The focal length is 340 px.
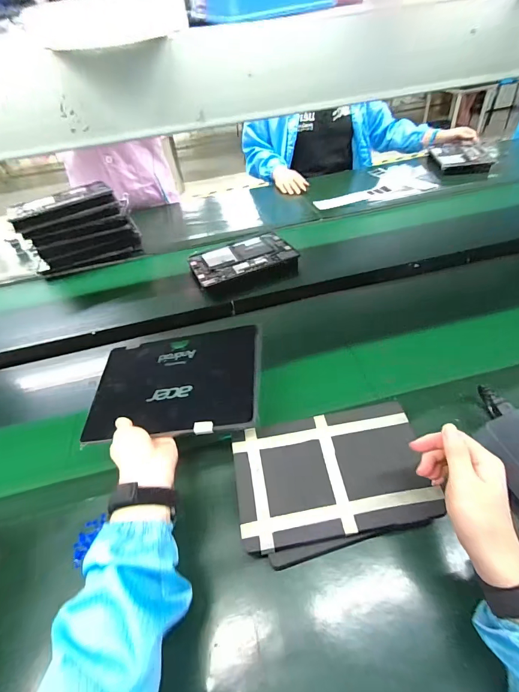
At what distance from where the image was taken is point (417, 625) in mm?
352

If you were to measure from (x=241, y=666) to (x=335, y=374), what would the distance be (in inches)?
16.03

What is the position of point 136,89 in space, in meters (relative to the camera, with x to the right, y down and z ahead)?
(-0.077, -0.162, 0.219)

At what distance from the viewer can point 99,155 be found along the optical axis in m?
1.084

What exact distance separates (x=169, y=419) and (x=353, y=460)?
25.2cm

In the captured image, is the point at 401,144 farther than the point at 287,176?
Yes

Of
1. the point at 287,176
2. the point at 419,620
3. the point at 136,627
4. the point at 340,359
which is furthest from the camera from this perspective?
the point at 287,176

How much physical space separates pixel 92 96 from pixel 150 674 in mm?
427

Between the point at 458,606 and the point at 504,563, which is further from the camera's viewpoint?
the point at 458,606

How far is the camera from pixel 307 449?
455mm

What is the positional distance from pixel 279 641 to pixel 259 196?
4.630ft

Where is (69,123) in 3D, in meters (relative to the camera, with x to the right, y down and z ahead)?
(-0.122, -0.143, 0.225)

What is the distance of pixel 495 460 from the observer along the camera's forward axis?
32.0cm

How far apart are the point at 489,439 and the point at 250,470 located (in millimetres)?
319

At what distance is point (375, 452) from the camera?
43.0 centimetres

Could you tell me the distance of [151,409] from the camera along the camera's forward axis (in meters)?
0.474

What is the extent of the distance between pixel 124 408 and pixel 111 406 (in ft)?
0.069

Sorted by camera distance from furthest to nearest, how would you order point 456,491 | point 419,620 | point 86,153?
point 86,153
point 419,620
point 456,491

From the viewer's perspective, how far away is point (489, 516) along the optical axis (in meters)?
0.296

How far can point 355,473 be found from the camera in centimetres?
42.2

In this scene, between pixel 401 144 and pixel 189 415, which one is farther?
pixel 401 144

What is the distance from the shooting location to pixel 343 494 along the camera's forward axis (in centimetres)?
41.0

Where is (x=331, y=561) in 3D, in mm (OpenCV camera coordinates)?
(87, 263, 404)
